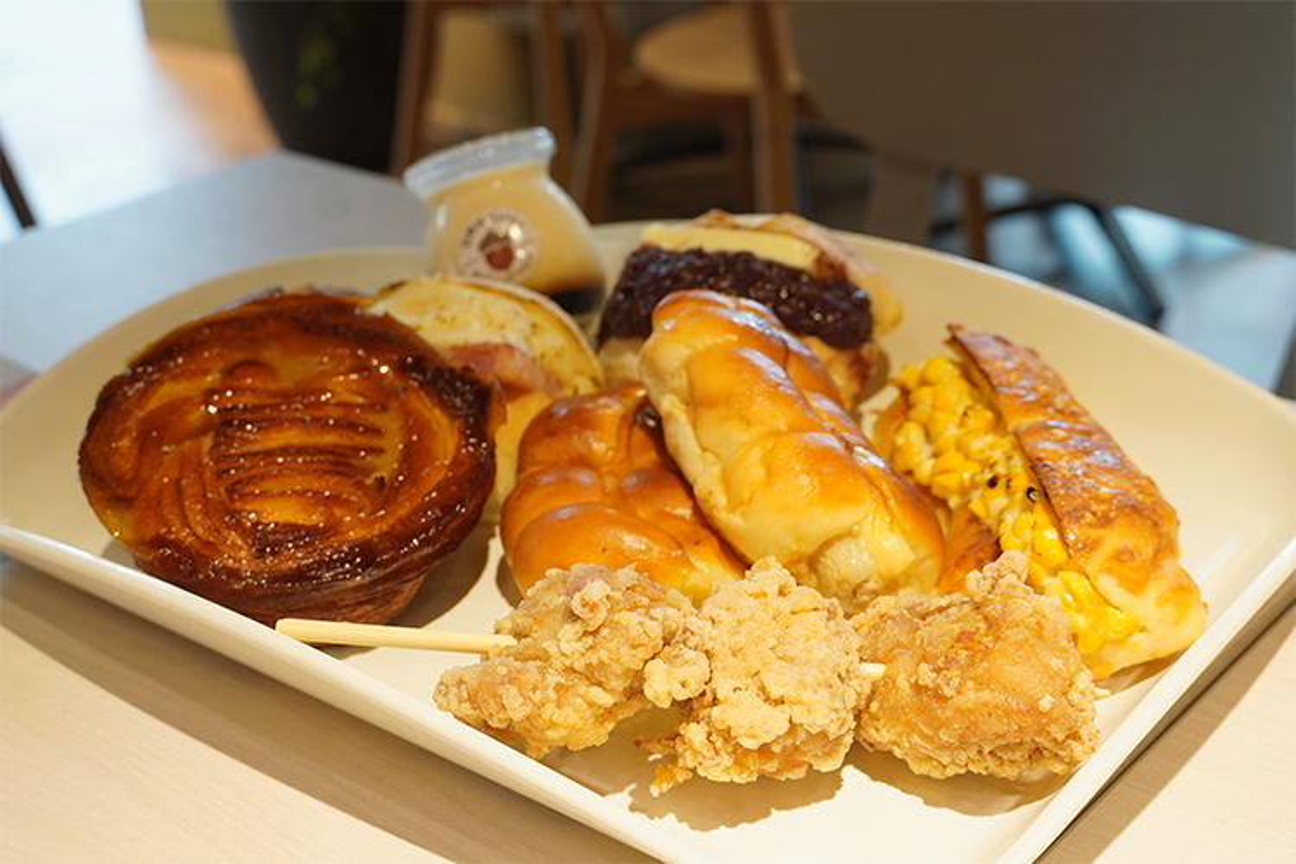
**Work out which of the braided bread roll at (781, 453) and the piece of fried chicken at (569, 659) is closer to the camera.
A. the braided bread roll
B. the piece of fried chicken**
B. the piece of fried chicken

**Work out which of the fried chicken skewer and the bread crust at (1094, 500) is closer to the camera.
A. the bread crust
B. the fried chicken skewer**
B. the fried chicken skewer

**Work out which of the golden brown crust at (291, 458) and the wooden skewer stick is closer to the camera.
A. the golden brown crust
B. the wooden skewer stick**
B. the wooden skewer stick

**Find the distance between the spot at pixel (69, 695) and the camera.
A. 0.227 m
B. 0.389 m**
B. 0.389 m

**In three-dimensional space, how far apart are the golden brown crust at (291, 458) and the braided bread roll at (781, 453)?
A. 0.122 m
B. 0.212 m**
A. 0.122 m

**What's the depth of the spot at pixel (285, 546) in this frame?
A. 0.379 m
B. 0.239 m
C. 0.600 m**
A. 0.379 m

